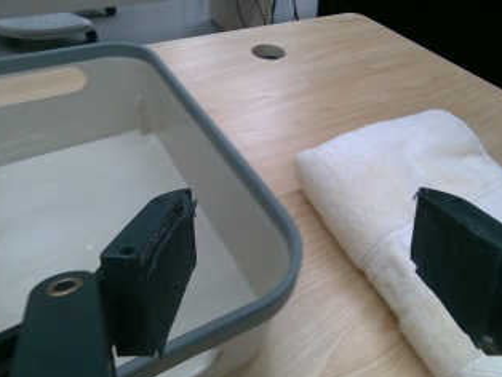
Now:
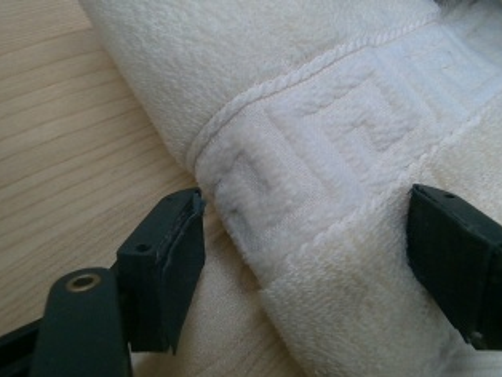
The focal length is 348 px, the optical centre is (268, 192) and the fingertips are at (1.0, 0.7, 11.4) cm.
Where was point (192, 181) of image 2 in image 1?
[360, 272]
